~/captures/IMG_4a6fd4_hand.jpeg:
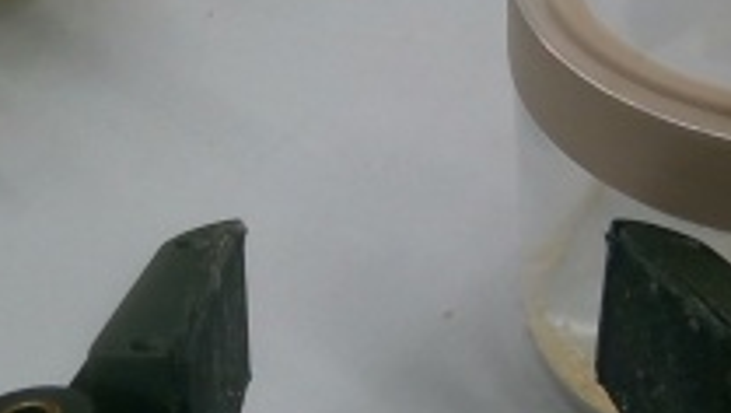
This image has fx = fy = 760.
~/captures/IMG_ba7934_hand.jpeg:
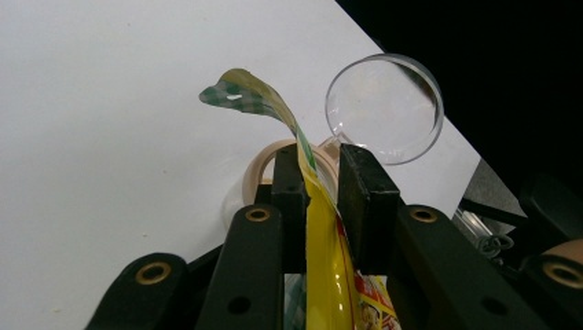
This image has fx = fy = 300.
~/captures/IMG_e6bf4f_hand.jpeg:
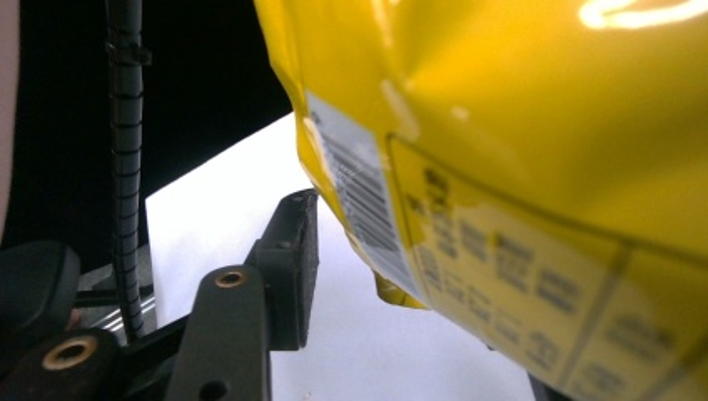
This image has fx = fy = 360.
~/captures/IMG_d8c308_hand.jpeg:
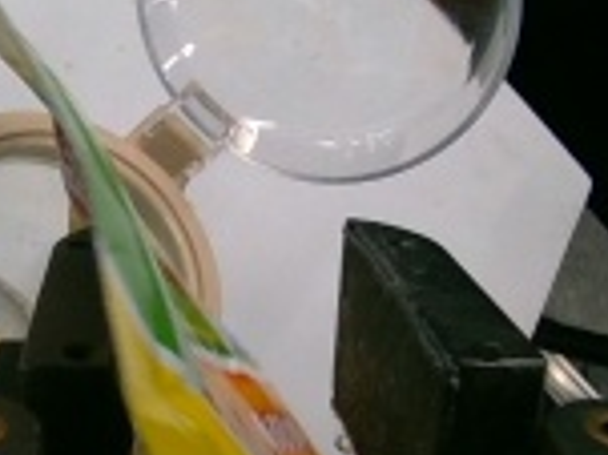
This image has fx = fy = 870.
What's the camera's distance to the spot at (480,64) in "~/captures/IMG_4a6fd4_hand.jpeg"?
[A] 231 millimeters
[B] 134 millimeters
[A]
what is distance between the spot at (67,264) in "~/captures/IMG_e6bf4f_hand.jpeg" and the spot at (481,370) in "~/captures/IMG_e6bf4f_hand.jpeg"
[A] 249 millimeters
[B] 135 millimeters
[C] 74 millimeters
[A]
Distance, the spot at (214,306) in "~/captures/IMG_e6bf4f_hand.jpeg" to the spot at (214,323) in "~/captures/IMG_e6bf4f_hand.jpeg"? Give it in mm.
5 millimeters
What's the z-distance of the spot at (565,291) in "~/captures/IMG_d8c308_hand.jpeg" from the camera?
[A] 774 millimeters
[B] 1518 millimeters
[B]
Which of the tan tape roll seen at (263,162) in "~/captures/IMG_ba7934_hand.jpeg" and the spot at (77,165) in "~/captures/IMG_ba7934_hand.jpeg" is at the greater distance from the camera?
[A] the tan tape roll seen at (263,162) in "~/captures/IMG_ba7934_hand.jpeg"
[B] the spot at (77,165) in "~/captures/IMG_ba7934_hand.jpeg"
[B]
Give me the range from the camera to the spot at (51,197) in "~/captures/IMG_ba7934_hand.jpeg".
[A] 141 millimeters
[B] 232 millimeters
[B]
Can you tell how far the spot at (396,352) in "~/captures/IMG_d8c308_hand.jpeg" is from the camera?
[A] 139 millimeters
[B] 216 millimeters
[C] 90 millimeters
[C]
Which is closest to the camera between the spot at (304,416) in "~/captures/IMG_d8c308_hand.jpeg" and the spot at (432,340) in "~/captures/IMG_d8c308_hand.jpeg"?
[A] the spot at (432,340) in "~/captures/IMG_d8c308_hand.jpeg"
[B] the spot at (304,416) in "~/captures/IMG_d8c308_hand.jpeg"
[A]
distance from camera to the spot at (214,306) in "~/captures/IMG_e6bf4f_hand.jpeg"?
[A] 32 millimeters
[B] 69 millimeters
[B]
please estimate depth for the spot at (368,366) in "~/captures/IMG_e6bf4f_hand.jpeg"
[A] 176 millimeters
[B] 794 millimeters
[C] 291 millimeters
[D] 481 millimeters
[A]
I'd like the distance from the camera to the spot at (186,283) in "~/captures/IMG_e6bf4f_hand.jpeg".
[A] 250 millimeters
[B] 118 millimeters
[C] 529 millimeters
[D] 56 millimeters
[A]
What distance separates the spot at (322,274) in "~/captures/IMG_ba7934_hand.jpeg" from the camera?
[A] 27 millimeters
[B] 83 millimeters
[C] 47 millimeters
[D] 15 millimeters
[B]
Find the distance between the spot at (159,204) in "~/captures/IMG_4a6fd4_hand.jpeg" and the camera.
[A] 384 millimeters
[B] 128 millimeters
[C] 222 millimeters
[C]
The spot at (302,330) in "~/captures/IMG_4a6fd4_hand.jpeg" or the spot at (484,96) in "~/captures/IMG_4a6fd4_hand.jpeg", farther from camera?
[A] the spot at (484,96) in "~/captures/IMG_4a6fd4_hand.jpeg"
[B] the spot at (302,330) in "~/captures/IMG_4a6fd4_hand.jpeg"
[A]
